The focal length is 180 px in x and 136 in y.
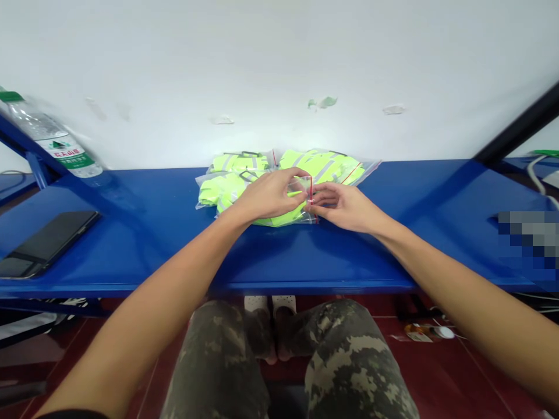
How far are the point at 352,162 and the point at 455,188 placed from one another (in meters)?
0.431

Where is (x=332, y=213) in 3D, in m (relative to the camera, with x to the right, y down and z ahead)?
(0.073, 0.008, 0.267)

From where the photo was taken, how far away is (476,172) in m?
0.566

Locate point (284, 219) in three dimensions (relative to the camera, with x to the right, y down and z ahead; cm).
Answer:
(0.7, 2.1, 30.6)

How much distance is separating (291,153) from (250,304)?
86.6 centimetres

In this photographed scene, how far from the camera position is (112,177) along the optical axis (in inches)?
19.58

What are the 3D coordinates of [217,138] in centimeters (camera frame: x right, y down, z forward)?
(-14.9, -22.8, 42.8)

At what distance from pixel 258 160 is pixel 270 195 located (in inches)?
9.82

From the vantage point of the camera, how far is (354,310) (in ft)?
1.466

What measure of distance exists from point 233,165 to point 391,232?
352 mm

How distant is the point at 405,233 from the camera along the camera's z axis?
0.776 ft

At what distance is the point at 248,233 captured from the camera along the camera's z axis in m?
0.368

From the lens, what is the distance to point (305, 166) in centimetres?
38.5

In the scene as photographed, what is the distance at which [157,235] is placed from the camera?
22.37 inches

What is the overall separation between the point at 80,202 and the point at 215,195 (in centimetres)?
54.2

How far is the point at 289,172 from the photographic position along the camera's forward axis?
25.6cm

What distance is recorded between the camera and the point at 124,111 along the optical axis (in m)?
0.358
